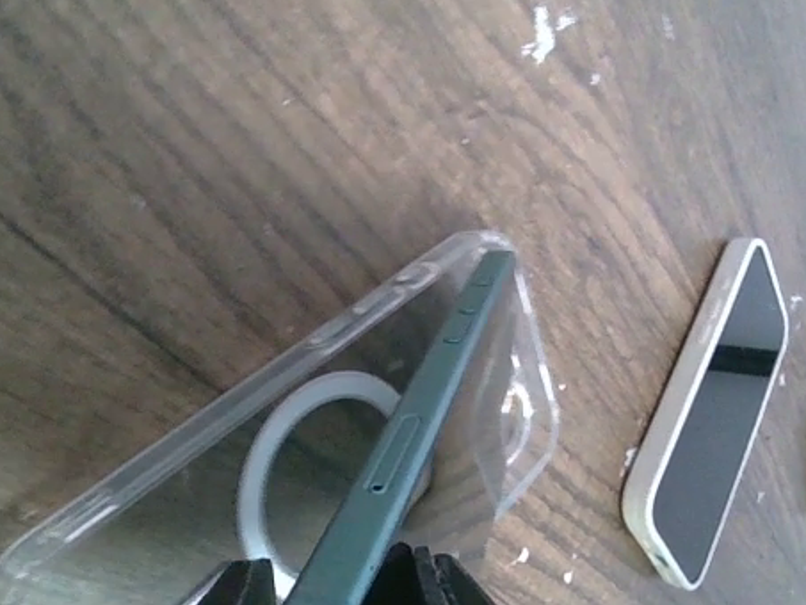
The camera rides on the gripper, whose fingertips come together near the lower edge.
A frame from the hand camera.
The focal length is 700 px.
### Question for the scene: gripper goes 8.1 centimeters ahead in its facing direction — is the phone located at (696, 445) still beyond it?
Yes

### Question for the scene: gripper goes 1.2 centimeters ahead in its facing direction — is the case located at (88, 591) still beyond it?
Yes

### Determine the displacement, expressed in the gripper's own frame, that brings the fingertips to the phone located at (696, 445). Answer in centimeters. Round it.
Right by 15 centimeters, down by 9 centimeters, forward by 17 centimeters

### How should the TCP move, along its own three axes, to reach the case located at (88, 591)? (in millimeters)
Left by 48 millimeters, down by 26 millimeters, forward by 27 millimeters

